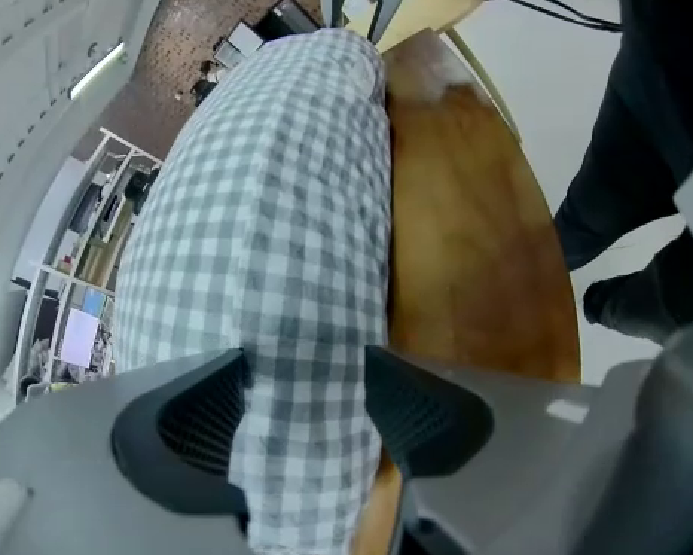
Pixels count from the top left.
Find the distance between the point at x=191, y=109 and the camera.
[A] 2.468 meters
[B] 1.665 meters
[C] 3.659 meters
[A]
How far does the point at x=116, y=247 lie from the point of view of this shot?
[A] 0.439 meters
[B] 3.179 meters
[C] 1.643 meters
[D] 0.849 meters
[C]
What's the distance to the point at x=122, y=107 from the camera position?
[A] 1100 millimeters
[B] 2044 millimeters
[B]
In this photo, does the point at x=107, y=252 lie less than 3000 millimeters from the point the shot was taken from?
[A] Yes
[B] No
[A]
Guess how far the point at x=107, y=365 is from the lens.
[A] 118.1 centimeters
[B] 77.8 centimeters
[A]
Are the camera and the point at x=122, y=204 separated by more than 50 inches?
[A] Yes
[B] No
[A]
